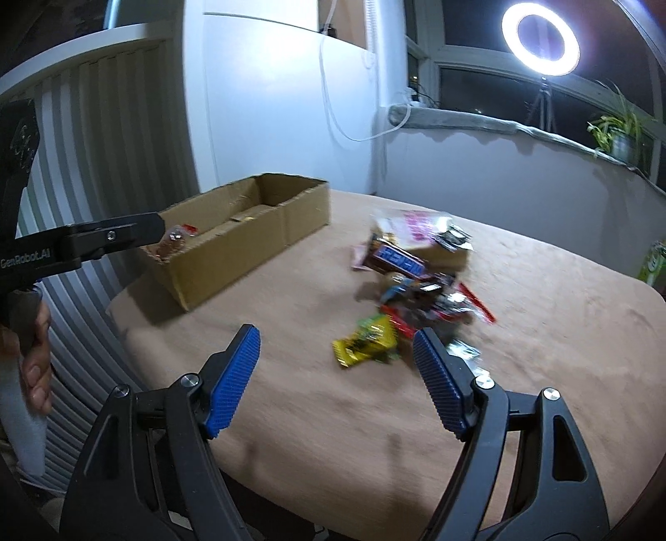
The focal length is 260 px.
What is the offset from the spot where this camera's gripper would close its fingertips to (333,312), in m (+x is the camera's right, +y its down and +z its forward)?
(-0.002, 0.007, 0.099)

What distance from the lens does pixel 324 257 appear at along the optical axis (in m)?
0.308

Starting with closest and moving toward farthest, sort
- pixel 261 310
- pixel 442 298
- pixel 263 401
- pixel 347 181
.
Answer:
pixel 263 401 → pixel 442 298 → pixel 261 310 → pixel 347 181

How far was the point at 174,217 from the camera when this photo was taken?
0.332 metres

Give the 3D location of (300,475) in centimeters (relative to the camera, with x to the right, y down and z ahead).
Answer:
(-2.0, 12.3, 11.0)

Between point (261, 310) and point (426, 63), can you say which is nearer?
point (261, 310)

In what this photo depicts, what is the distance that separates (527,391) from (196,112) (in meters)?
0.515

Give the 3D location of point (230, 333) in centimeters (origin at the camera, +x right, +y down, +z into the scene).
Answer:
(-9.1, 6.1, 20.7)

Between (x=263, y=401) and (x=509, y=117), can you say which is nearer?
(x=263, y=401)

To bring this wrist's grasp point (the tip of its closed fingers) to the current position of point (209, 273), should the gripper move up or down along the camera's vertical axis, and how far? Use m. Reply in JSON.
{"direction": "up", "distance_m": 0.027}

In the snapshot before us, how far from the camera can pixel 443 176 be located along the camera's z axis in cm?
75.4

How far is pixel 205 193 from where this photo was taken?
36.8cm

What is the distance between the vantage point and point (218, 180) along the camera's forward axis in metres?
0.392

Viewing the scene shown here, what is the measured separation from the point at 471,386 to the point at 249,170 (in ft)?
1.575

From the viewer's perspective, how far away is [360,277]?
10.67 inches

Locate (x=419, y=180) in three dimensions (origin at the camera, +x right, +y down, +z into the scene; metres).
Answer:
(0.289, -0.284, 0.811)

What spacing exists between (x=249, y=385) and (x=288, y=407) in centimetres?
3.5

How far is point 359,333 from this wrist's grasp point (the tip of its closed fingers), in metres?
0.067

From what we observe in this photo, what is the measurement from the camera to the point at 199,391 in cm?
6.7

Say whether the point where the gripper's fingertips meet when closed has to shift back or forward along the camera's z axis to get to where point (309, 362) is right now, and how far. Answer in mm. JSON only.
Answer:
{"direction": "forward", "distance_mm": 54}

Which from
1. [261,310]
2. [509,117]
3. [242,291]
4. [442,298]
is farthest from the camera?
[509,117]

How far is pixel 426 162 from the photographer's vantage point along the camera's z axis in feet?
2.514

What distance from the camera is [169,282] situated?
0.680ft

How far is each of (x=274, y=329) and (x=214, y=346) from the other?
0.182ft

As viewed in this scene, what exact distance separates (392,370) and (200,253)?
0.196 m

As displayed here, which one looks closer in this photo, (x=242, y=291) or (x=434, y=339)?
(x=434, y=339)

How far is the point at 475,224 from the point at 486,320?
0.814 feet
